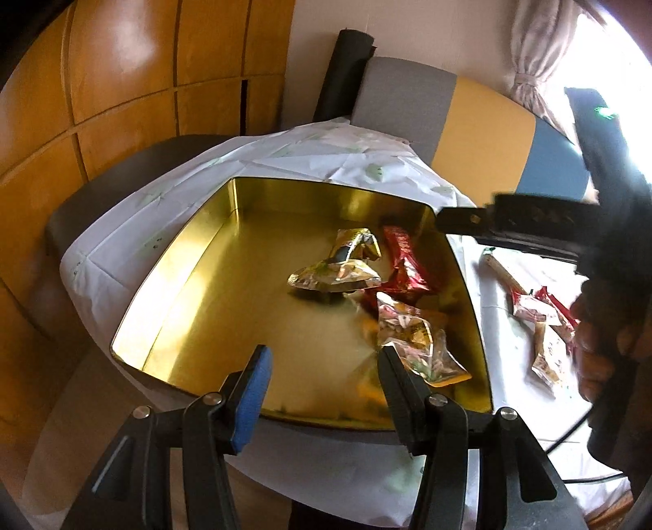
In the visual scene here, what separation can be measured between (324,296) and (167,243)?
0.211 meters

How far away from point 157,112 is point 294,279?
0.810m

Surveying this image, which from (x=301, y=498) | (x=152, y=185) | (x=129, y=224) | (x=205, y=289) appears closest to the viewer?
(x=301, y=498)

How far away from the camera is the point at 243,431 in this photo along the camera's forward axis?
0.070 m

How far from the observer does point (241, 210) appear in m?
0.331

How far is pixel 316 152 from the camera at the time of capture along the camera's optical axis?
504 millimetres

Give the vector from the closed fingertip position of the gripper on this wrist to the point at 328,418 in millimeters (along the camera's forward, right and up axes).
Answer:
(39, 4, -66)

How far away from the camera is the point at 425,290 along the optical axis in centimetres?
23.5

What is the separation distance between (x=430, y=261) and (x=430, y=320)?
3.64 inches

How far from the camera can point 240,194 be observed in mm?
317

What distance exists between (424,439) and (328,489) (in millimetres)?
124

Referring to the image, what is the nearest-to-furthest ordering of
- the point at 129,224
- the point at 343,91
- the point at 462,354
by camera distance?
the point at 462,354, the point at 129,224, the point at 343,91

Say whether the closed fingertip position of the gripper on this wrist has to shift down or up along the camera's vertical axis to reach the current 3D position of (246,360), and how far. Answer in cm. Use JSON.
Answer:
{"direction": "down", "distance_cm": 2.8}

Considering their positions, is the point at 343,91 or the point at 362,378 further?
the point at 343,91

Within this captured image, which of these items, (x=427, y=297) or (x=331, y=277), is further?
(x=427, y=297)

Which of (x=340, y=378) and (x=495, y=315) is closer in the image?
(x=340, y=378)

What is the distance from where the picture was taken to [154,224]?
29.4 cm

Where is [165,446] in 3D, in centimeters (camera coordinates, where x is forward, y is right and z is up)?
(5.9, -5.4, -5.5)

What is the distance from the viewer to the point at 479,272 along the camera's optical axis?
0.307m

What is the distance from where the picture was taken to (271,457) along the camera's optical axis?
147 millimetres

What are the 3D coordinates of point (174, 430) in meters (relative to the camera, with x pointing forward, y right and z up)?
(0.062, -0.050, -0.049)

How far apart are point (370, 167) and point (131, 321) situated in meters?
0.481

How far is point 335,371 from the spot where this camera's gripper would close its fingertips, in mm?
76

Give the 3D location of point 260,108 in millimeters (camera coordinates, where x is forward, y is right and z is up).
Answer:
(1008, -322, 889)

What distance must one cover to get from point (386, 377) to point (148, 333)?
0.626 feet

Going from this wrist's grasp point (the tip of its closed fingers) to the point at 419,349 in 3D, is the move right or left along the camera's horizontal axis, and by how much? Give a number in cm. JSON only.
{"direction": "right", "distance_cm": 7.4}

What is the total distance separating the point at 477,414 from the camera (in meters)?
0.069
